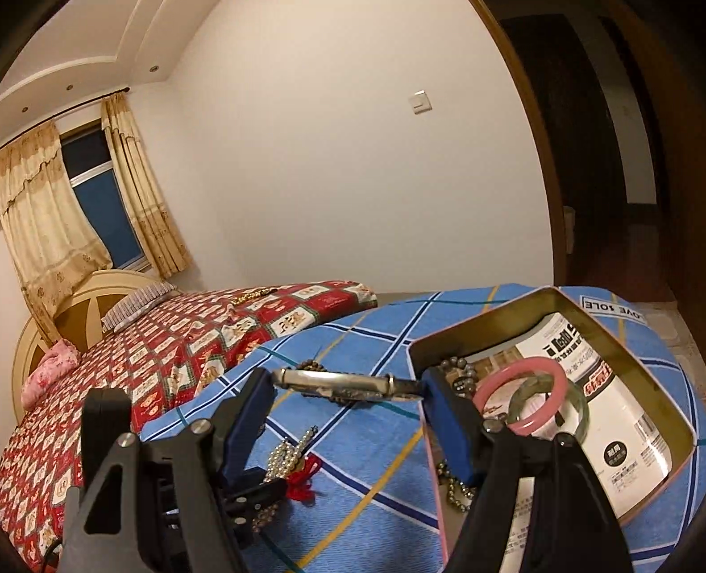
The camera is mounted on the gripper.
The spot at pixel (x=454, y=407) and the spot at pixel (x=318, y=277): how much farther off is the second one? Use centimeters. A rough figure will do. about 179 centimetres
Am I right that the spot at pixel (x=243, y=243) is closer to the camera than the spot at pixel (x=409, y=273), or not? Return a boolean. false
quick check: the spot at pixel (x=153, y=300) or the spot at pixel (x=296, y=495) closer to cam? the spot at pixel (x=296, y=495)
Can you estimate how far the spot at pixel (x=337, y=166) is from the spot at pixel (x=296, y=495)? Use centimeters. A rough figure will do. about 146 centimetres
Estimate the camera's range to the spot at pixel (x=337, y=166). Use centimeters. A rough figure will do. about 137 centimetres
